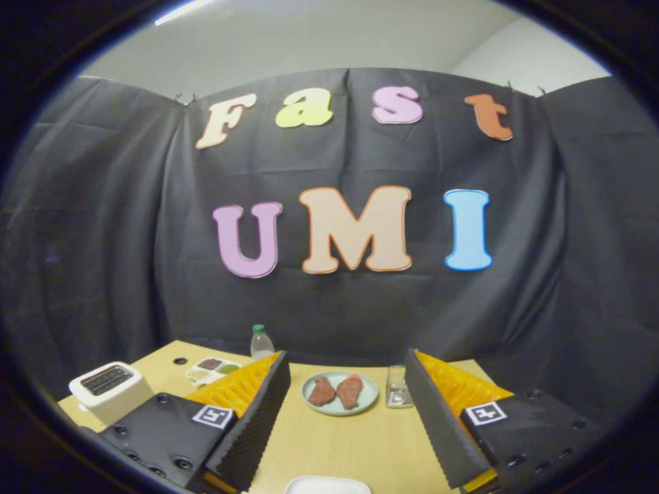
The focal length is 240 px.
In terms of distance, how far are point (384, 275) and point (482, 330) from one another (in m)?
0.438

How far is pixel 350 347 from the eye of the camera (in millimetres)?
794

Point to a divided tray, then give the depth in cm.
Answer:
(210,369), 58.1 cm

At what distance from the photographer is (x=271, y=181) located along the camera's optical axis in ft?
2.645

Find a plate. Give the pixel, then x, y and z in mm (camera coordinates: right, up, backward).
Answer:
(308,396), at (-64, -436, -504)

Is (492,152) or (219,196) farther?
(219,196)

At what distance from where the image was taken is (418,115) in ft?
2.278

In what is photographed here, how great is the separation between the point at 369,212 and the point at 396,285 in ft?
0.933

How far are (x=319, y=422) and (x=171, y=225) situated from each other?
39.40 inches

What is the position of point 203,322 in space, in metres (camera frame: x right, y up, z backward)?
(-0.549, -0.353, -0.882)

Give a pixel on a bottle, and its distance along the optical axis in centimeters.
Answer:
(262, 343), 54.8 centimeters

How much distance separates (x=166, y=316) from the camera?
86.0 cm

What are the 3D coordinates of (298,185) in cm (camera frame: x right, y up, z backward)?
(-10.7, 24.1, -78.9)

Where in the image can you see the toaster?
(111, 389)

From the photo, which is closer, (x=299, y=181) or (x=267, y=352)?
(x=267, y=352)

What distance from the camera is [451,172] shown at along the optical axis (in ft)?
2.272

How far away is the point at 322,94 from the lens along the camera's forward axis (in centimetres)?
74.9

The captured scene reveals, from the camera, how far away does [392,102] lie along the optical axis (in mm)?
705

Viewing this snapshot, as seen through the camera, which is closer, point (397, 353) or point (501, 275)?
point (501, 275)

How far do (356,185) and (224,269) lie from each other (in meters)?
0.594

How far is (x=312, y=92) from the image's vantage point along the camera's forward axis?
75.5cm
